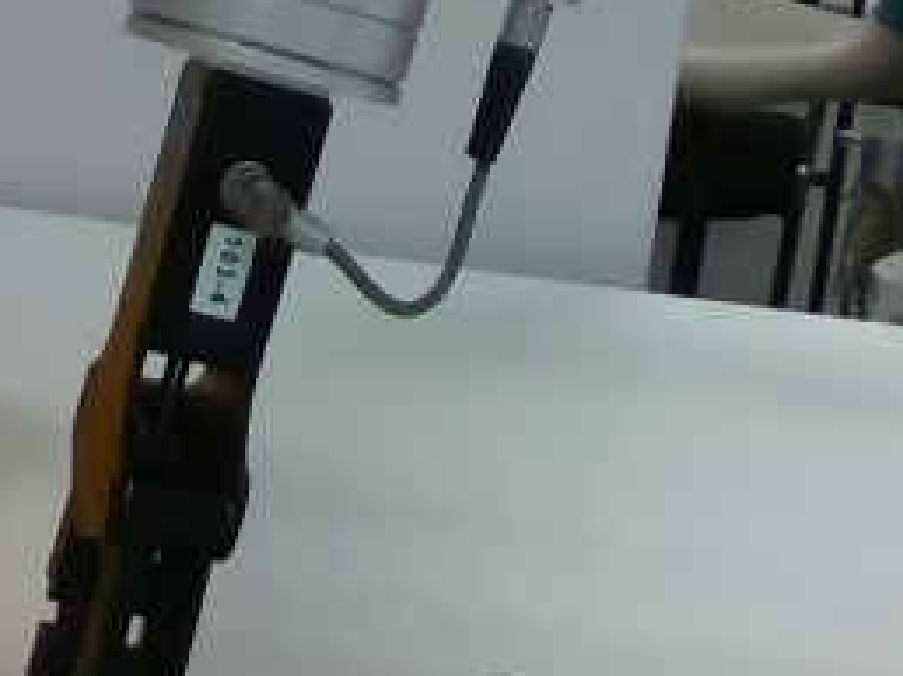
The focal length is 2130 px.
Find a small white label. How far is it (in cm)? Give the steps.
Pixel: (229, 253)
Endpoints: (212, 318), (236, 230)
Size in pixels = sqrt((236 - 212)^2 + (318 - 230)^2) = 91 px
Real size ≈ 1.6 cm
Distance = focal length * real size / size in pixels = 2130 * 1.6 / 91 = 37.5 cm
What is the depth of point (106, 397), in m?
0.385
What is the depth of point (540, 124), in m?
0.872
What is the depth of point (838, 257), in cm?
264.0
